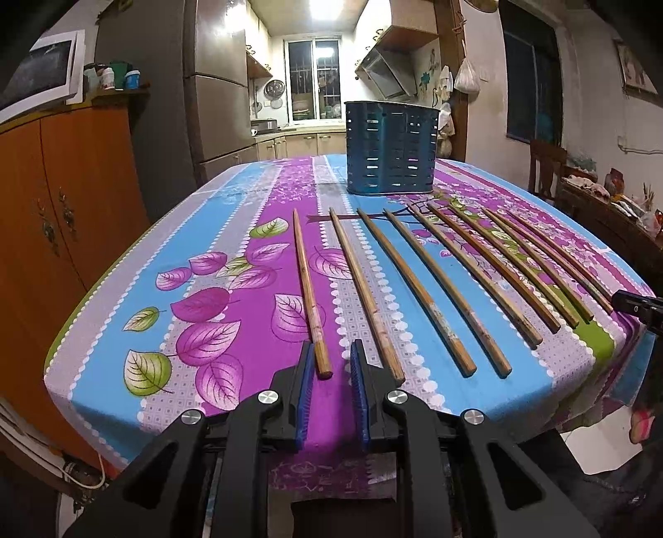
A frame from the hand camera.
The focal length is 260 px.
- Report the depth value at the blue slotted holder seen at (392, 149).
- Estimated at 0.319 meters.
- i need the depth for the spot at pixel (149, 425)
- Estimated at 0.092 meters.
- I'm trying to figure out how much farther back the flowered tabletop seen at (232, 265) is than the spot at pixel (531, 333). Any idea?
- Close to 0.089 meters.
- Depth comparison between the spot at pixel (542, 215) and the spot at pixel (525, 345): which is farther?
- The spot at pixel (542, 215) sits farther back.
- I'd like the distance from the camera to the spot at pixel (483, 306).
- That's 0.157 meters.
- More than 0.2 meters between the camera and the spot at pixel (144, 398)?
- no
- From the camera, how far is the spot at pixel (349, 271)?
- Depth: 0.198 meters.
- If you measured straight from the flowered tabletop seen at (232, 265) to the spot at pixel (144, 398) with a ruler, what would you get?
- Best guess: 0.137 meters.
